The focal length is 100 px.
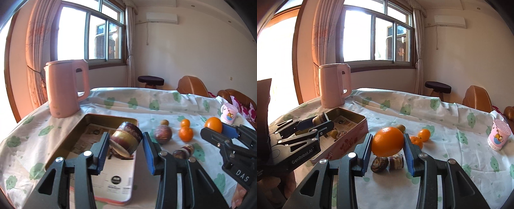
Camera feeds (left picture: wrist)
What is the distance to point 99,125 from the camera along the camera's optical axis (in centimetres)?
28.3

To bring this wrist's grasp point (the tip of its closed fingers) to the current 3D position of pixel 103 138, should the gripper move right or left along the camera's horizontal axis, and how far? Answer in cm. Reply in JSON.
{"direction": "left", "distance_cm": 2.4}

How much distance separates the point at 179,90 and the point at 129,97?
1.783 m

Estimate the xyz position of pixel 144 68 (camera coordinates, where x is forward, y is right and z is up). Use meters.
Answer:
(2.359, 0.501, 1.094)

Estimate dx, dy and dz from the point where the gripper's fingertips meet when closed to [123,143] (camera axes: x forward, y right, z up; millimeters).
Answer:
(-34, -2, 0)

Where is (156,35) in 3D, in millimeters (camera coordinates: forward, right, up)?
(1869, 769, 1903)

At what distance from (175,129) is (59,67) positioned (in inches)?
17.37

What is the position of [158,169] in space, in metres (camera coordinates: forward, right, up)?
(0.063, 0.025, -0.046)

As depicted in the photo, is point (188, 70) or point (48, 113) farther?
point (188, 70)

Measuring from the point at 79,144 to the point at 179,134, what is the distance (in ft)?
0.876

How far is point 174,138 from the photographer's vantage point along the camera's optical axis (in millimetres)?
247

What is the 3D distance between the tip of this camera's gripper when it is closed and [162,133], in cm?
12.4

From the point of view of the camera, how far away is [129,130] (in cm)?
10.6

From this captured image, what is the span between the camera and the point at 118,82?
2079 mm

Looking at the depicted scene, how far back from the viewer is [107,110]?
37.7 centimetres

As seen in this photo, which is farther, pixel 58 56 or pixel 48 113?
pixel 58 56

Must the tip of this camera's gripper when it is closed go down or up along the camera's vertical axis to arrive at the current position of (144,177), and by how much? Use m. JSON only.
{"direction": "down", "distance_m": 0.094}

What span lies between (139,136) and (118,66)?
2.067 meters

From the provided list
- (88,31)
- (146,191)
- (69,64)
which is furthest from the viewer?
(88,31)

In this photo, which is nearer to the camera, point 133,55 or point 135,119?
point 135,119

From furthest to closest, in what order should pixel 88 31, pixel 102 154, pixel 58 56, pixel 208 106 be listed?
pixel 88 31 > pixel 58 56 > pixel 208 106 > pixel 102 154

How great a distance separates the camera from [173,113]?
0.364 meters

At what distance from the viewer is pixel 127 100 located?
41.3 centimetres

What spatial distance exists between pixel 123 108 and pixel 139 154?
210 mm

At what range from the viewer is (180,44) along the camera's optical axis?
1.738 metres

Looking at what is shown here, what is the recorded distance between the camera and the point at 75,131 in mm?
219

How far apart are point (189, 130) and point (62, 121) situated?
413 mm
